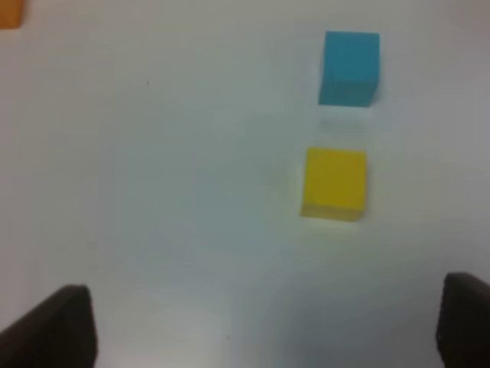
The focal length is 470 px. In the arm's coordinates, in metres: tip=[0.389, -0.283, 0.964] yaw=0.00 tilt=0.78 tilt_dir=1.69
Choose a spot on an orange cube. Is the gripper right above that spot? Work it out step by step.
Orange cube: at (9, 15)
Spot straight below the gripper: (275, 342)
Gap right in the picture ≈ -0.212 m
Gap up in the picture ≈ 0.260 m
Picture right, in the arm's axes = (cos(yaw), sin(yaw)) = (cos(0.00), sin(0.00)) = (1.000, 0.000)
Picture up, in the arm's axes = (-sin(yaw), cos(yaw)) = (0.000, 1.000)
Move = gap right × picture right + gap up × picture up = -0.212 × (1.000, 0.000) + 0.260 × (0.000, 1.000) = (-0.212, 0.260) m
New position = tip + move = (0.389, -0.283) + (-0.212, 0.260) = (0.177, -0.023) m
Length of the move = √((-0.212)² + 0.260²) = 0.335 m
Lined up (within 0.02 m)? 0.335 ≥ 0.02, so no
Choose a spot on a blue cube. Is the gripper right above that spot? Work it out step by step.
Blue cube: at (351, 60)
Spot straight below the gripper: (275, 342)
Gap right in the picture ≈ 0.061 m
Gap up in the picture ≈ 0.186 m
Picture right, in the arm's axes = (cos(yaw), sin(yaw)) = (cos(0.00), sin(0.00)) = (1.000, 0.000)
Picture up, in the arm's axes = (-sin(yaw), cos(yaw)) = (0.000, 1.000)
Move = gap right × picture right + gap up × picture up = 0.061 × (1.000, 0.000) + 0.186 × (0.000, 1.000) = (0.061, 0.186) m
New position = tip + move = (0.389, -0.283) + (0.061, 0.186) = (0.450, -0.097) m
Length of the move = √(0.061² + 0.186²) = 0.196 m
Lined up (within 0.02 m)? 0.196 ≥ 0.02, so no
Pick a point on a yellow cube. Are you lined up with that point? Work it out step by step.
Yellow cube: at (334, 193)
Spot straight below the gripper: (275, 342)
Gap right in the picture ≈ 0.042 m
Gap up in the picture ≈ 0.088 m
Picture right, in the arm's axes = (cos(yaw), sin(yaw)) = (cos(0.00), sin(0.00)) = (1.000, 0.000)
Picture up, in the arm's axes = (-sin(yaw), cos(yaw)) = (0.000, 1.000)
Move = gap right × picture right + gap up × picture up = 0.042 × (1.000, 0.000) + 0.088 × (0.000, 1.000) = (0.042, 0.088) m
New position = tip + move = (0.389, -0.283) + (0.042, 0.088) = (0.431, -0.195) m
Length of the move = √(0.042² + 0.088²) = 0.098 m
Lined up (within 0.02 m)? 0.098 ≥ 0.02, so no
